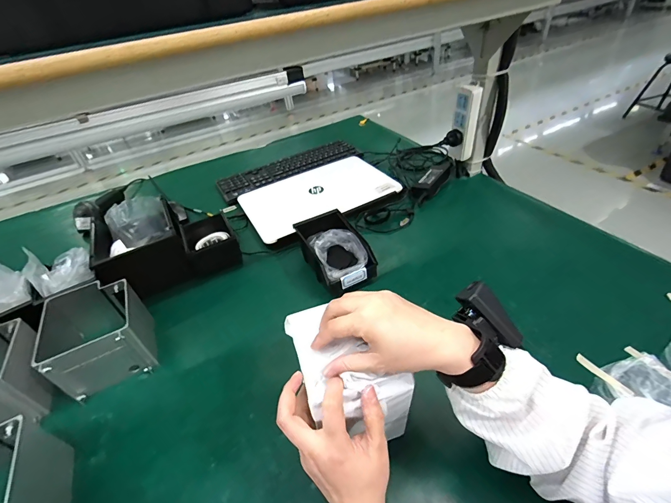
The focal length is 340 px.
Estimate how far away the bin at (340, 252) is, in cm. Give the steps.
Edge pixels: (321, 214), (355, 289)
Real size ≈ 16.5 cm
Size in pixels = √((355 - 321)² + (289 - 214)²) = 82 px
Distance = focal length · real size / size in pixels = 340 · 16.5 / 82 = 68.4 cm
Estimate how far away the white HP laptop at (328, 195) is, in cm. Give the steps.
Edge pixels: (251, 223), (381, 171)
Real size ≈ 36.6 cm
Size in pixels = √((381 - 251)² + (223 - 171)²) = 140 px
Distance = focal length · real size / size in pixels = 340 · 36.6 / 140 = 88.9 cm
